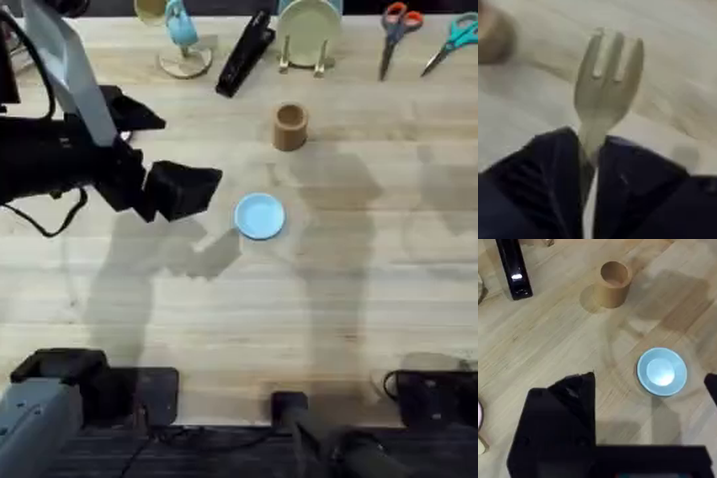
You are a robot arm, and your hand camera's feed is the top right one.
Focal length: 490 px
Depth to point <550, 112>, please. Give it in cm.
Looks like 48.3 cm.
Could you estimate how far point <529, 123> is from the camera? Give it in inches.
About 19.0 in from the camera.
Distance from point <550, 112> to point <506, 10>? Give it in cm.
About 11.9 cm, straight-line.
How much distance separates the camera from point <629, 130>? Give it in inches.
It's about 18.7 in away.
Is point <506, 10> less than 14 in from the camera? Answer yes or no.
no
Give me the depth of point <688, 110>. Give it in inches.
Depth: 18.7 in.
